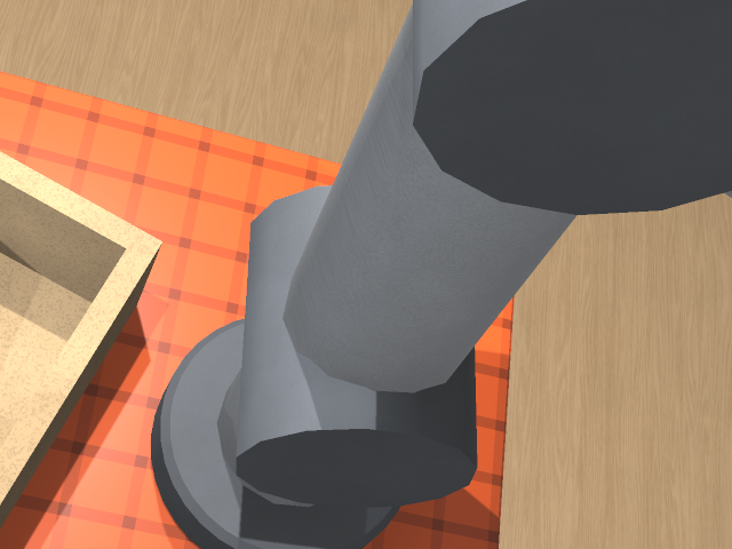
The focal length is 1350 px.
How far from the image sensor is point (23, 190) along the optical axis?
642mm

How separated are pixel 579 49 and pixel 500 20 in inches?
0.83

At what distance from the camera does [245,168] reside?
0.775 m

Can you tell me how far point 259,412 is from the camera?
539mm

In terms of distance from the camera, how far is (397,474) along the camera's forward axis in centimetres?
56.3

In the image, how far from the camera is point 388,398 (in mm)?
525

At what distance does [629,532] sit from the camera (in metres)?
1.552

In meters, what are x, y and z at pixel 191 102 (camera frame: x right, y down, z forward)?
(-0.209, -0.206, 1.618)

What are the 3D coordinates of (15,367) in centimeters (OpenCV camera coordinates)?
(-17.6, 4.7, 67.9)

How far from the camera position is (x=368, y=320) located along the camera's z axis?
480 mm

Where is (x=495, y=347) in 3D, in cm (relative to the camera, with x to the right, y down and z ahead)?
(7.4, 4.2, 77.6)

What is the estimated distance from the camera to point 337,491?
585mm

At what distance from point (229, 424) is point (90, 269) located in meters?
0.109

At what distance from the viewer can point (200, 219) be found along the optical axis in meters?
0.752
